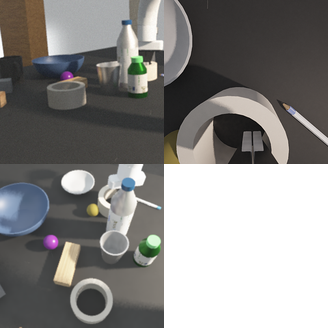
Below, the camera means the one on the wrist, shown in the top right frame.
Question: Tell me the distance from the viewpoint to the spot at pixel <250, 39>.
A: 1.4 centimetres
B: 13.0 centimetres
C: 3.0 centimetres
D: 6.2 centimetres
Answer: B: 13.0 centimetres

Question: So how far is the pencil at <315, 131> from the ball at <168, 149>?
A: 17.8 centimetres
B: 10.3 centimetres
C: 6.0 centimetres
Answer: A: 17.8 centimetres

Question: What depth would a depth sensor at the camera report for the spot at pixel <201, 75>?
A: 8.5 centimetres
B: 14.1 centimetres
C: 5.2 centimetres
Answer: B: 14.1 centimetres

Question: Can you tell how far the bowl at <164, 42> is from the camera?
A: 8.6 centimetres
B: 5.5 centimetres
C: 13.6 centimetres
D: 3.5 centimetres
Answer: C: 13.6 centimetres

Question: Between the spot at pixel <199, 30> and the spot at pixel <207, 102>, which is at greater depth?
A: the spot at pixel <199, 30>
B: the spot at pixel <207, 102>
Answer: A: the spot at pixel <199, 30>

